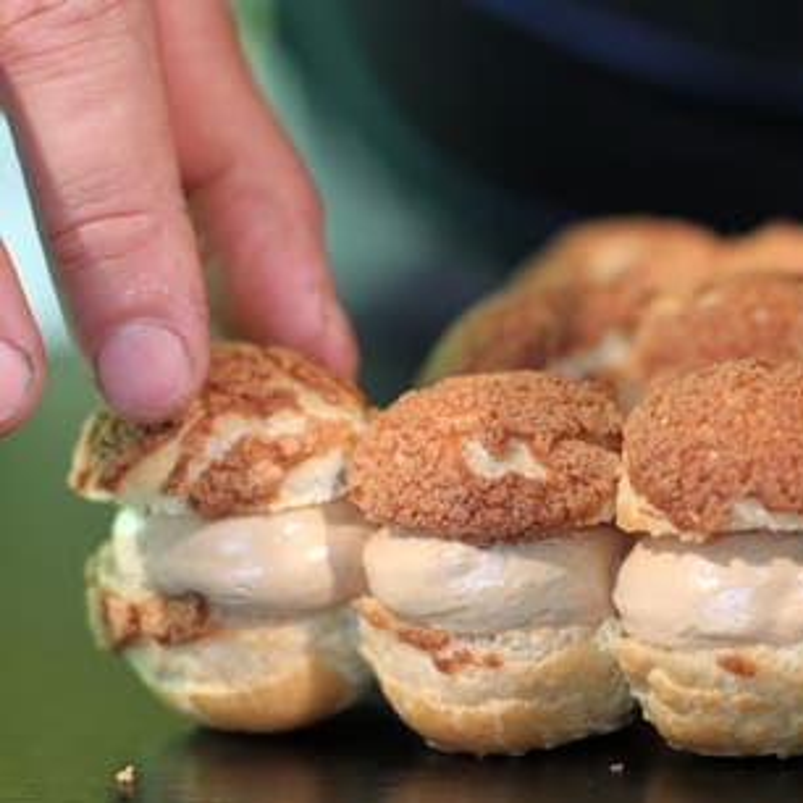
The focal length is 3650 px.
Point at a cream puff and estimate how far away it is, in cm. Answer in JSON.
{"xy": [762, 570], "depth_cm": 46.8}
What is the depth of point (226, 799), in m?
0.475
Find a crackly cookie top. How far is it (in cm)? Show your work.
Pixel: (229, 442)
Edges: (69, 478), (366, 408)
Span in the image = √((366 - 69)² + (478 - 408)²) = 305 px
Physical span ≈ 4.1 cm
Distance from the camera = focal length × physical span / span in the image = 3650 × 4.1 / 305 = 49.1 cm
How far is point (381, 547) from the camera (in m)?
0.484
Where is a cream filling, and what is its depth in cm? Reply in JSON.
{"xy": [759, 586], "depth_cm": 46.7}
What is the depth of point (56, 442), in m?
0.716
